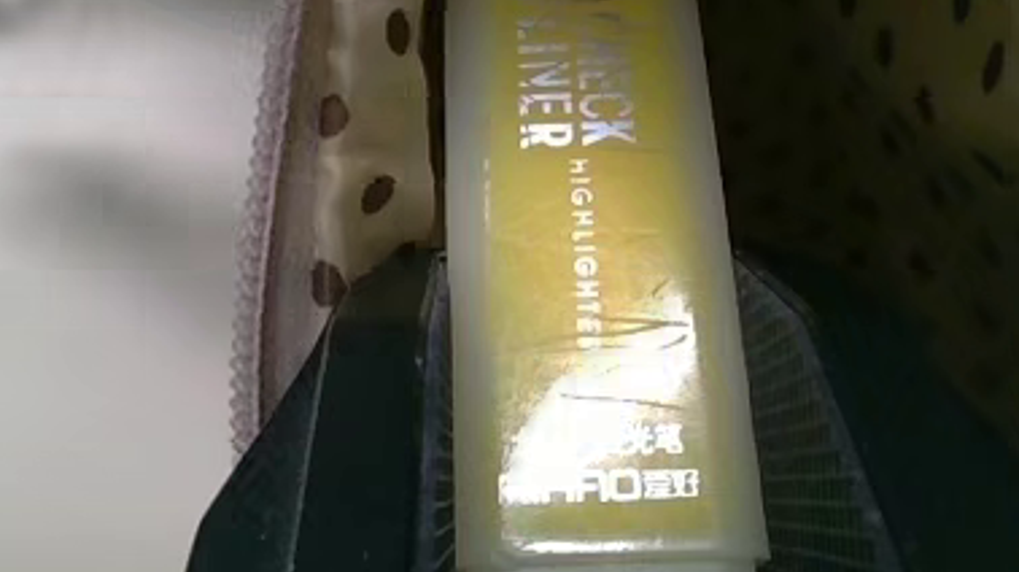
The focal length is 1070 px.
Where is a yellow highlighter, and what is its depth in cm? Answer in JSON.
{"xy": [607, 476], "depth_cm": 7.7}
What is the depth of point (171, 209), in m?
0.145
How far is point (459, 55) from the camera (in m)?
0.093
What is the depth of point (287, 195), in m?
0.089
